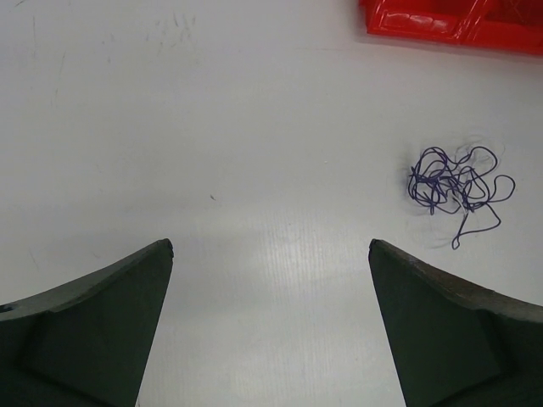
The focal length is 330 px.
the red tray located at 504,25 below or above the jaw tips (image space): above
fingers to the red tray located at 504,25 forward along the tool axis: 13.0 in
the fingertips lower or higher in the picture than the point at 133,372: higher
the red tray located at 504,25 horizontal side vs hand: right
